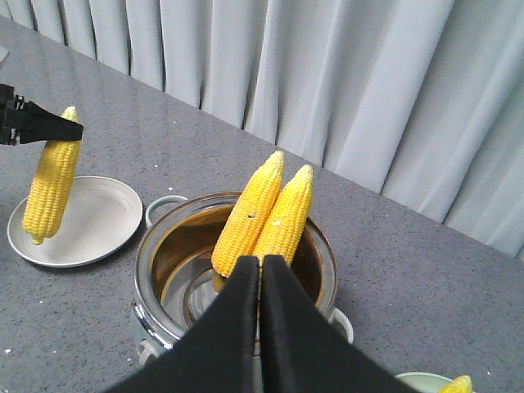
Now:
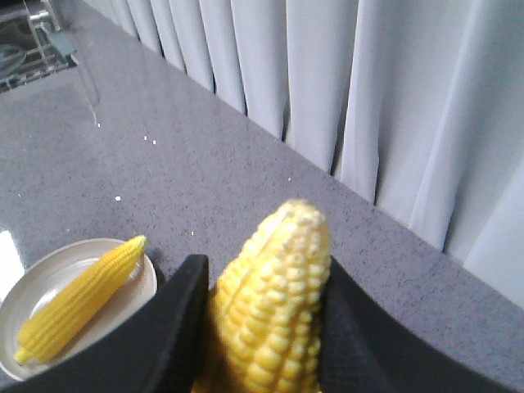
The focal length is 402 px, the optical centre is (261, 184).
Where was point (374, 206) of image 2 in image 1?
[276, 145]
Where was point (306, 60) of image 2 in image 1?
[227, 42]
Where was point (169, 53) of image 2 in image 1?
[79, 41]
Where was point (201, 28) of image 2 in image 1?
[124, 19]
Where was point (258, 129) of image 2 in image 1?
[178, 101]
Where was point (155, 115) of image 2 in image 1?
[82, 92]
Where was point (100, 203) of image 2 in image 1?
hidden
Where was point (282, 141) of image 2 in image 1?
[200, 109]
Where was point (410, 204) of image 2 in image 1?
[300, 139]
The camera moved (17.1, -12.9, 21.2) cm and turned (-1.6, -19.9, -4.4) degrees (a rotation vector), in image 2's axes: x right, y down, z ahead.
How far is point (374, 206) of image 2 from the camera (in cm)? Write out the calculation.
Match in image 1: (276, 145)
Lens distortion: small
With the camera's turn undone = (276, 145) rotated by (1.6, 19.9, 4.4) degrees = (428, 137)
Parallax in y = 137 - 206 = -69 px
Pixels from centre = 137 - 184 = -47 px
Depth = (focal length × move down - pixels from centre × move ahead) / parallax = (402 × (-12.9) - (-47) × 21.2) / (-69) = (-5185.8 - (-996.4)) / (-69) = -4189.4 / (-69) = 60.7 cm
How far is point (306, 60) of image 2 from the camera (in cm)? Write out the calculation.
Match in image 1: (227, 42)
Lens distortion: small
With the camera's turn undone = (227, 42) rotated by (1.6, 19.9, 4.4) degrees = (382, 27)
Parallax in x = 382 - 306 = 76 px
Pixels from centre = 382 - 261 = 121 px
Depth = (focal length × move right - pixels from centre × move ahead) / parallax = (402 × 17.1 - 121 × 21.2) / 76 = (6874.2 - 2565.2) / 76 = 4309 / 76 = 56.7 cm
